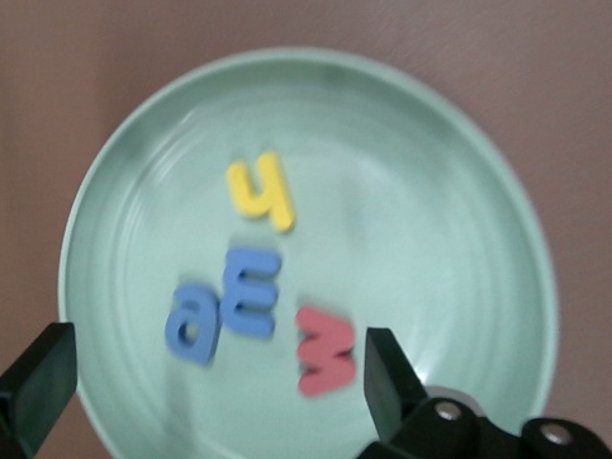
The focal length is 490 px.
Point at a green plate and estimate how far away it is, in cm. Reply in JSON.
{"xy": [416, 239], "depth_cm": 20.1}
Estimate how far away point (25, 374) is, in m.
0.120
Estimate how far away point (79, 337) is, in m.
0.223
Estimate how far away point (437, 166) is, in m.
0.195
